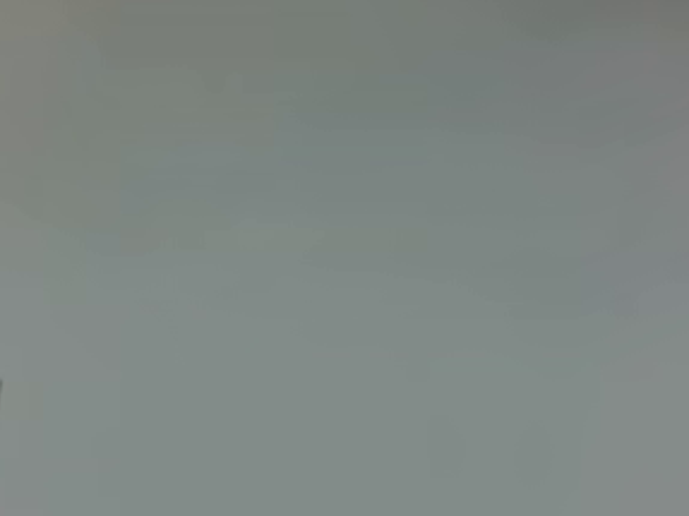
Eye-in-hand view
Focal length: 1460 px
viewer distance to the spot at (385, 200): 55.8 cm.
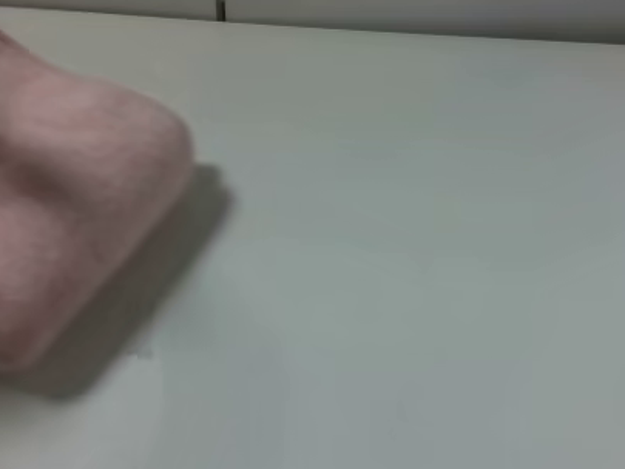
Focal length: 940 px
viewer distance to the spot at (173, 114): 48.0 cm.
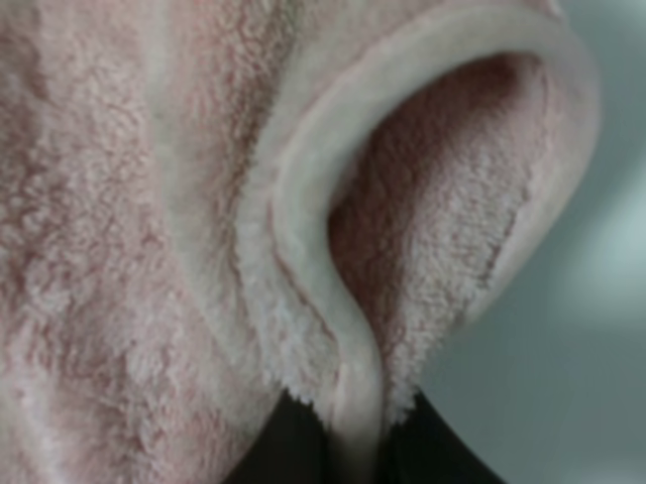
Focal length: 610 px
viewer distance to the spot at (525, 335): 14.8 cm.
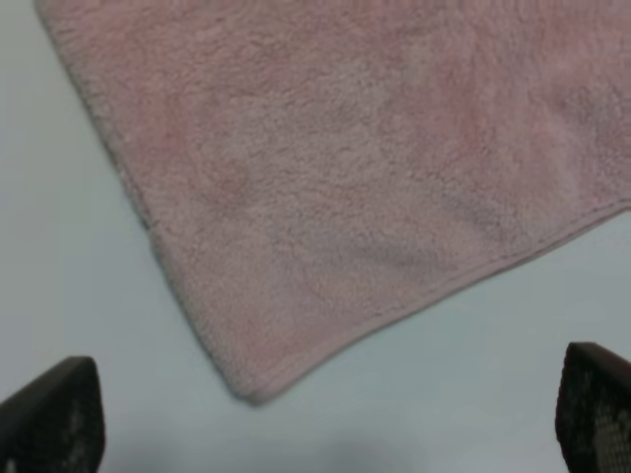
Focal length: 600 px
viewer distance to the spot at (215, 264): 23.0 cm.
